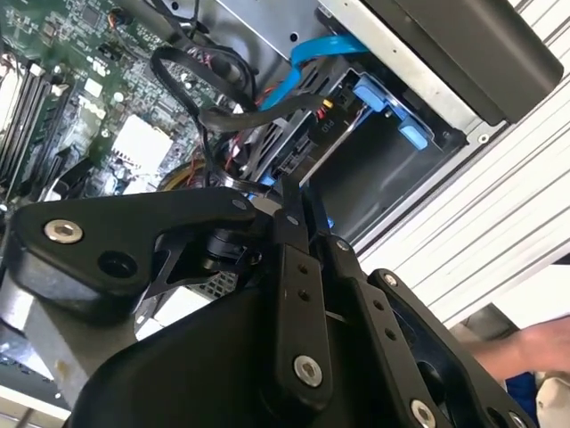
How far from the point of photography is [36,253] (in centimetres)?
6.3

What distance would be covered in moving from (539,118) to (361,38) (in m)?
0.261

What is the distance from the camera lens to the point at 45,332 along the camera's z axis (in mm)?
66

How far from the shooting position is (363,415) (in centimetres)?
7.0

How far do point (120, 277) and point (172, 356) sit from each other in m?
0.019

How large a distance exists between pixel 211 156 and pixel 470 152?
0.635 ft

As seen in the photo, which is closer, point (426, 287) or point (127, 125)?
point (127, 125)

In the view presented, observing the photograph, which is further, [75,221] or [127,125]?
[127,125]

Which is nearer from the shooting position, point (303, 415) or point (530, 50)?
point (303, 415)

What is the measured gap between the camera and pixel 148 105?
0.320 meters

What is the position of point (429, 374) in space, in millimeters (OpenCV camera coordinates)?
(40, 45, 97)

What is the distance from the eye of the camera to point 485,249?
1.297 feet

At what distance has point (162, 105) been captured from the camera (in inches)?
12.57

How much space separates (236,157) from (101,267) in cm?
22.1

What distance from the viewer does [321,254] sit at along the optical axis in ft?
0.411

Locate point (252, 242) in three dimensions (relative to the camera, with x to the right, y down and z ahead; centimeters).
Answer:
(-1.0, 0.9, 11.3)

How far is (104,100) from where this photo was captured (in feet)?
1.050
